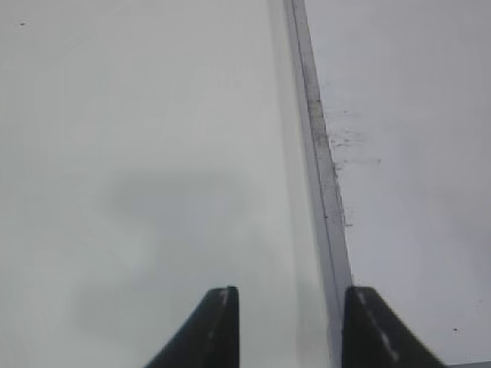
Looking through the camera, the board at (475,164) is about 390mm away.
In this image, the board at (475,164) sits on the gripper's right.
